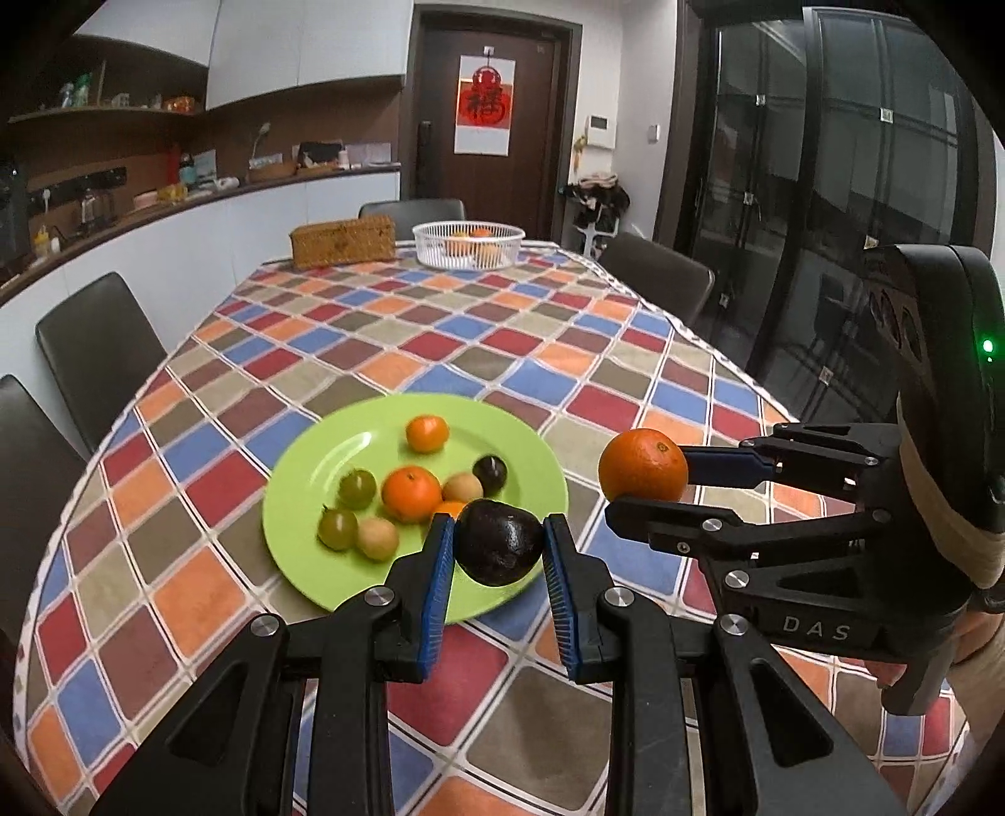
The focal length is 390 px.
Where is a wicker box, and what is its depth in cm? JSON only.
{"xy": [343, 242], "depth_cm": 77.5}
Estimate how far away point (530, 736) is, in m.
0.153
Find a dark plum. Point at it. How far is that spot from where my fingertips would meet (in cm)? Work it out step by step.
Where the fingertips would meet: pixel (497, 527), depth ≈ 13.1 cm
Dark plum: pixel (500, 543), depth ≈ 10.9 cm
Forward = object depth - fingertip depth = 10.9 - 13.1 = -2.2 cm
Right of the fingertips ≈ 0.1 cm
Down from the fingertips ≈ -0.1 cm
Straight-line distance = √(forward² + right² + down²) = √((-2.2)² + 0.1² + (-0.1)²) = 2.2 cm
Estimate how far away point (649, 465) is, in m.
0.148
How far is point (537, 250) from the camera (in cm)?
100.9
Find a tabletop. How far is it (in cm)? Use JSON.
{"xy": [440, 352], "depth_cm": 46.7}
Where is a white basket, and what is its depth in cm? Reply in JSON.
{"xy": [468, 242], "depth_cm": 71.0}
